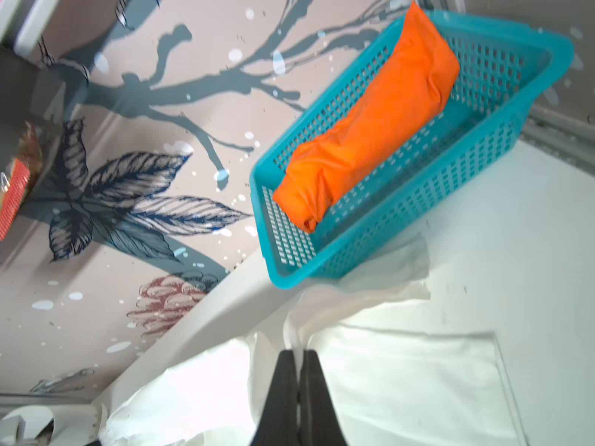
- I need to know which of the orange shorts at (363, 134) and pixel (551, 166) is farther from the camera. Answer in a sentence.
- The orange shorts at (363, 134) lie farther out.
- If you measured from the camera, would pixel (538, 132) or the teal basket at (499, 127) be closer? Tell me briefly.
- The teal basket at (499, 127), by the look of it.
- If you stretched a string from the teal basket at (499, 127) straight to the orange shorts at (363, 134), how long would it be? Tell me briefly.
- About 16 cm, straight-line.
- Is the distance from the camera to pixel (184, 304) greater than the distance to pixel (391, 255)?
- yep
